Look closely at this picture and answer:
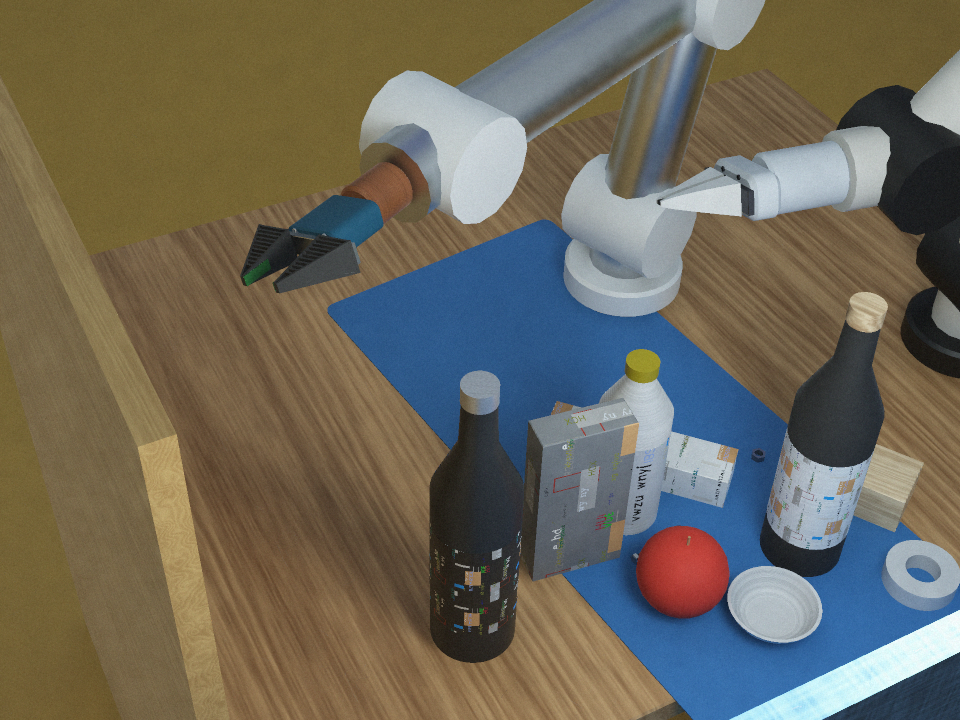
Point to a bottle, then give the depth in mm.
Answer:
[475,532], 1070 mm

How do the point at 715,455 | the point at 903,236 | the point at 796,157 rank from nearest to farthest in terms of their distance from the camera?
1. the point at 796,157
2. the point at 715,455
3. the point at 903,236

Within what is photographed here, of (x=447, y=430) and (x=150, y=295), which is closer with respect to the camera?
(x=447, y=430)

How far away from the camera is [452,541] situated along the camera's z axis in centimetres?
108.5

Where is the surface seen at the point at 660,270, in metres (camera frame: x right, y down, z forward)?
(0.200, -0.099, 1.510)

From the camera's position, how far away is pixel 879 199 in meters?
1.227

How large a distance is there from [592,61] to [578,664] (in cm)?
54.7

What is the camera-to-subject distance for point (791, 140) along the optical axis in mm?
1800

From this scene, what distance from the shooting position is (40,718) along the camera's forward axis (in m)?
1.887

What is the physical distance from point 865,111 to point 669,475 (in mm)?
386

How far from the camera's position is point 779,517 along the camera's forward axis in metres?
1.238

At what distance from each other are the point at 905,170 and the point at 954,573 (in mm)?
371

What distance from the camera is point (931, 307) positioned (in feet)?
4.927

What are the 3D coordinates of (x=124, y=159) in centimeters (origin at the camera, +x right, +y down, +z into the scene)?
(-74.8, -42.2, 287.0)

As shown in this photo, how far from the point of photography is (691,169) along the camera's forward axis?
1.746 metres

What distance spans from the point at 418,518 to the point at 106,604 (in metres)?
0.328

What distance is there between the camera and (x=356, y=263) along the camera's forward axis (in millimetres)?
1082

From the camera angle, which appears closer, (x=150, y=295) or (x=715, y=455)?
(x=715, y=455)
